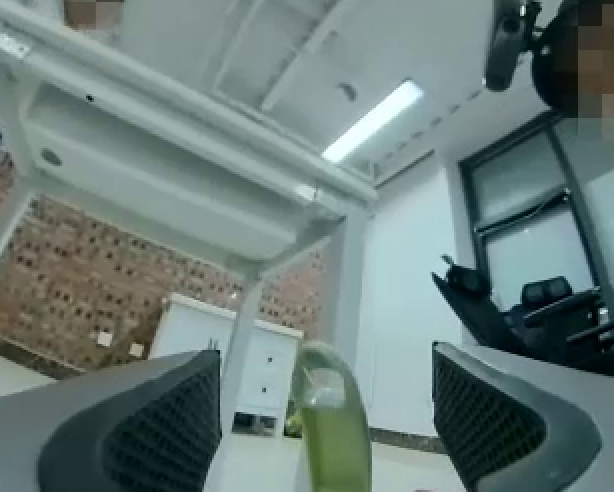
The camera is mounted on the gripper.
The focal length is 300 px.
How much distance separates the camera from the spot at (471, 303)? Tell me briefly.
The depth of the spot at (471, 303) is 127.8 centimeters.

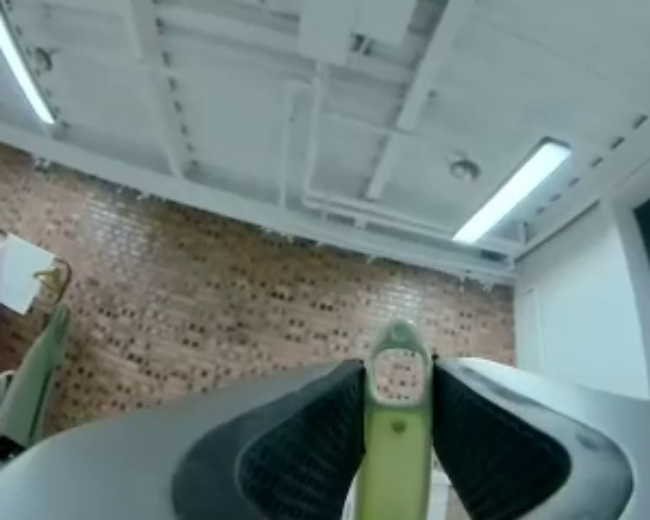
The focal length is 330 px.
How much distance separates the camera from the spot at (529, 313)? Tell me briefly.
The depth of the spot at (529, 313) is 263.4 centimeters.

